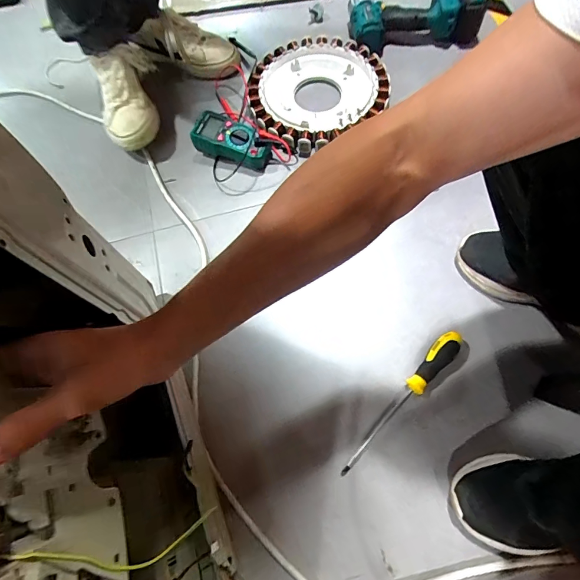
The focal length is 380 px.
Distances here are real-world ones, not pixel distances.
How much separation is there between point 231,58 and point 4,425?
0.789 metres

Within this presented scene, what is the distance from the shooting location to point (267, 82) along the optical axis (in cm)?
72.4

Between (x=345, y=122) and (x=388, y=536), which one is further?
(x=345, y=122)

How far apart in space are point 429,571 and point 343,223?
0.453 m

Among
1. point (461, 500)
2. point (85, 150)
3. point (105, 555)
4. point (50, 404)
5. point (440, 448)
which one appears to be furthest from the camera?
point (85, 150)

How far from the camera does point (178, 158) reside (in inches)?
28.39

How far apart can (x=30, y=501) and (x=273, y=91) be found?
2.354 ft

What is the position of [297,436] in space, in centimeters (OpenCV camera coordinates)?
(1.0, 20.3, 53.0)

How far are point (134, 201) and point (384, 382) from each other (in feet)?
1.691

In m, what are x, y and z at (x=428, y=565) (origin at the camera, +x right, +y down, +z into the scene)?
(0.169, 0.336, 0.467)

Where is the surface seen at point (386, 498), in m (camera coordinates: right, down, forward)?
(0.126, 0.272, 0.499)

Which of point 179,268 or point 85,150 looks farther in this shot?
point 85,150

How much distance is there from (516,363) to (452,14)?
662 mm

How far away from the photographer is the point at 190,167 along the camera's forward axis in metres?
0.710

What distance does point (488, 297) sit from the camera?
0.580 m

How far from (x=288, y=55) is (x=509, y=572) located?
35.13 inches

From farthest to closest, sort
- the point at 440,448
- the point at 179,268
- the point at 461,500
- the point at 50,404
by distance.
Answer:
the point at 179,268 > the point at 440,448 > the point at 461,500 > the point at 50,404

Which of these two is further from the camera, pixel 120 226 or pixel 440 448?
pixel 120 226

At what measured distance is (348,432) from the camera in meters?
0.525

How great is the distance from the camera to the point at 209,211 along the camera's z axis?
0.671m

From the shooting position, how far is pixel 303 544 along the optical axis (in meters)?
0.477

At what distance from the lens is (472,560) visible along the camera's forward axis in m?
0.466

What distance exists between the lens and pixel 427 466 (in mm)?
509
